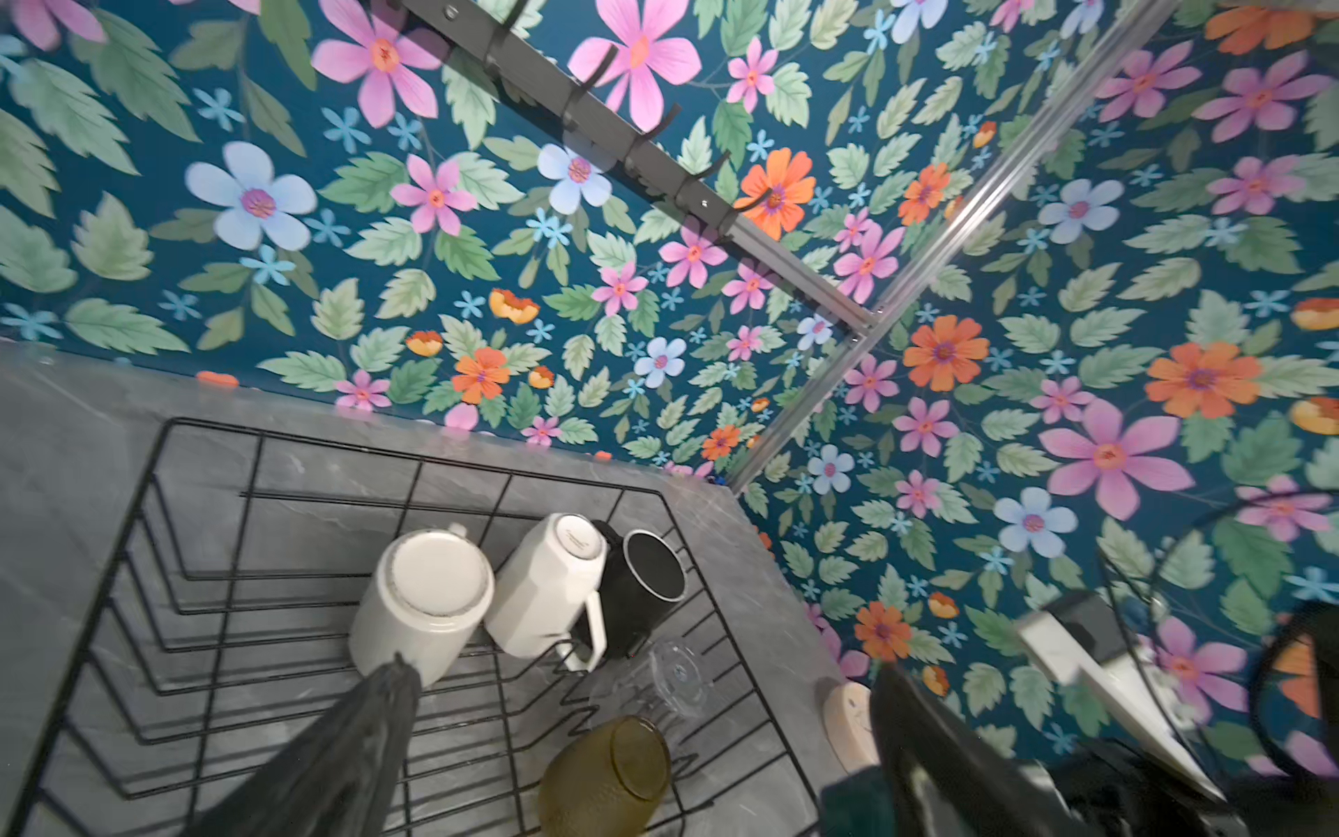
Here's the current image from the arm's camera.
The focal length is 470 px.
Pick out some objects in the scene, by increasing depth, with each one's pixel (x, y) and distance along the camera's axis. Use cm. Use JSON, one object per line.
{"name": "amber glass cup", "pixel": [610, 781], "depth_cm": 29.5}
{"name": "white mug", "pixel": [428, 591], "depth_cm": 33.0}
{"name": "black wire dish rack", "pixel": [233, 583], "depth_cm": 35.6}
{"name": "black hook rail", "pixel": [472, 30], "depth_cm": 37.3}
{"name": "clear drinking glass", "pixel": [667, 685], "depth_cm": 38.1}
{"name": "white mug", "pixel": [555, 572], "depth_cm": 38.2}
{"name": "black mug", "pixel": [644, 579], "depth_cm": 43.9}

